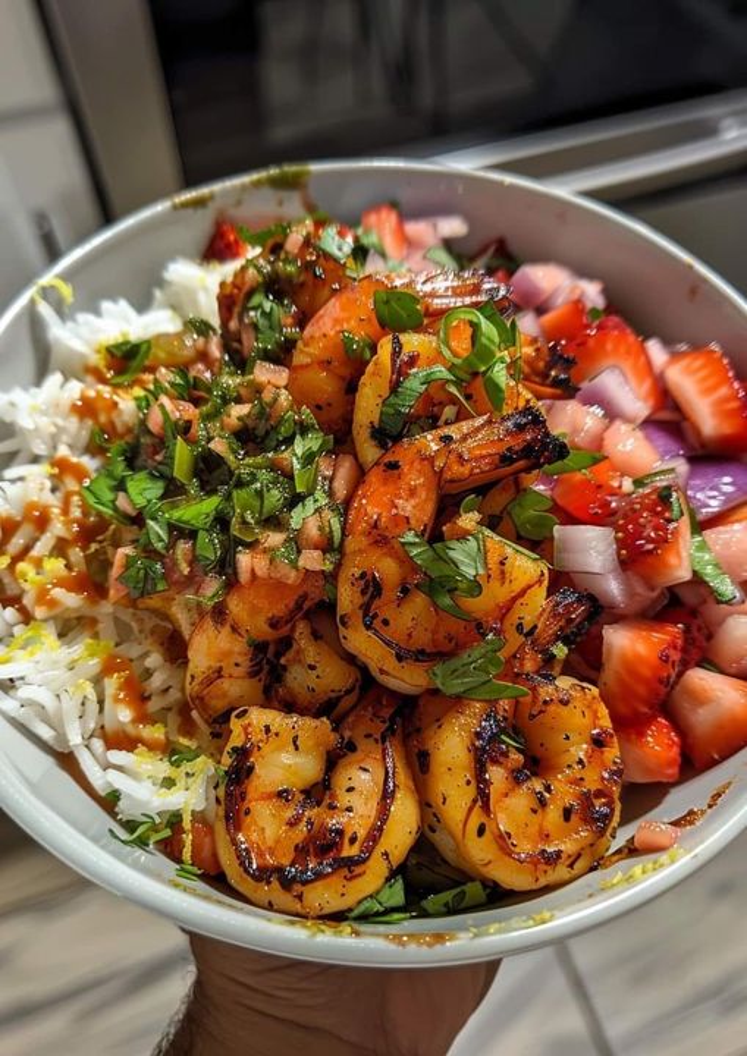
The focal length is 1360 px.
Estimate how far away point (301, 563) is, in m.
0.314
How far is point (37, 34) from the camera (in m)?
0.427
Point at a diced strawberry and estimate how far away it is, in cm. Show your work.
Position in the image: (639, 666)
Edges: (620, 722), (653, 621)
Span in the image = sqrt((653 - 620)**2 + (722 - 621)**2) = 106 px
Actual span ~ 2.6 cm
Depth = focal length * actual span / span in the image = 1360 * 2.6 / 106 = 33.4 cm
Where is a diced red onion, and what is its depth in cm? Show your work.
Position in the image: (614, 396)
Edges: (584, 382), (647, 415)
Span in the image = sqrt((647 - 584)**2 + (415 - 382)**2) = 71 px
Actual span ~ 2.0 cm
Depth = focal length * actual span / span in the image = 1360 * 2.0 / 71 = 38.3 cm
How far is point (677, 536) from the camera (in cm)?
33.7
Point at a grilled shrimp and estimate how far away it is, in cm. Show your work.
Position in the image: (391, 571)
Edges: (379, 679), (493, 418)
Span in the image = sqrt((493 - 379)**2 + (679 - 418)**2) = 285 px
Actual span ~ 6.4 cm
Depth = focal length * actual span / span in the image = 1360 * 6.4 / 285 = 30.5 cm
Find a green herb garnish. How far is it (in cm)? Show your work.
Position in the image: (476, 673)
Edges: (429, 673), (526, 690)
Span in the image = sqrt((526 - 429)**2 + (690 - 673)**2) = 98 px
Actual span ~ 2.2 cm
Depth = focal length * actual span / span in the image = 1360 * 2.2 / 98 = 30.5 cm
